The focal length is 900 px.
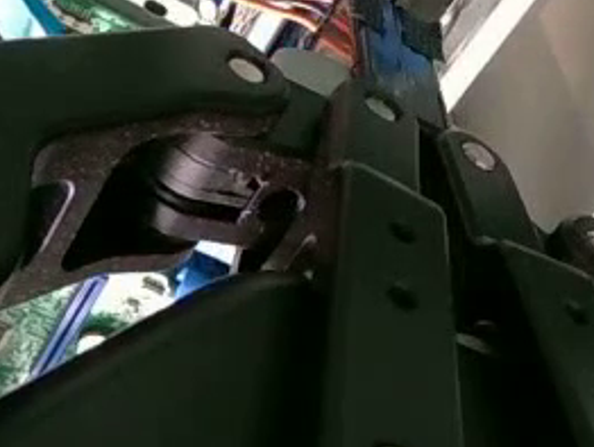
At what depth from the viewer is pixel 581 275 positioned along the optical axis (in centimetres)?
10.3

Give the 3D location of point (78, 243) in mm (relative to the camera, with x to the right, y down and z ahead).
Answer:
(-25, 2, 105)

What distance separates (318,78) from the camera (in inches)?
5.18

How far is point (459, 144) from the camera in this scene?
12.9 centimetres

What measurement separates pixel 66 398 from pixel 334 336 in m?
0.022

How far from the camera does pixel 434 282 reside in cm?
8.9

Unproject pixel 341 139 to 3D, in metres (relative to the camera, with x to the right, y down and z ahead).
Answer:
(0.006, -0.011, 0.114)

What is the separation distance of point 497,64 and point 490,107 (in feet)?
0.071

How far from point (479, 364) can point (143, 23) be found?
0.877 ft

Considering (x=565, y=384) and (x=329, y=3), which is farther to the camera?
(x=329, y=3)

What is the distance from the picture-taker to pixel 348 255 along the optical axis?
86 mm

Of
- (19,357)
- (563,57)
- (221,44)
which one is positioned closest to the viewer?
(221,44)

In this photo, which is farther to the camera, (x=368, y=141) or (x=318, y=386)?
(x=368, y=141)

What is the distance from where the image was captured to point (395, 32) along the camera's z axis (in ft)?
0.496

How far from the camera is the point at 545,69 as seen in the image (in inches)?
11.26

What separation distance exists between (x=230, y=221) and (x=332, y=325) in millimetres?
39

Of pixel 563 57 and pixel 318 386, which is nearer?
pixel 318 386

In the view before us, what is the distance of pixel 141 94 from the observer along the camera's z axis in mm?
96

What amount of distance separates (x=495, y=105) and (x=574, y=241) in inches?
7.84

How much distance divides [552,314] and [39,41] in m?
0.061

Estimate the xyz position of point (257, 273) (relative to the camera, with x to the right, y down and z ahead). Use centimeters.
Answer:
(-0.4, 0.5, 9.2)

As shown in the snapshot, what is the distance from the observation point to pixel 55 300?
0.424 meters

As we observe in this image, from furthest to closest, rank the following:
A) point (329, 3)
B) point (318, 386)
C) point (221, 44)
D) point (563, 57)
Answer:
point (563, 57)
point (329, 3)
point (221, 44)
point (318, 386)
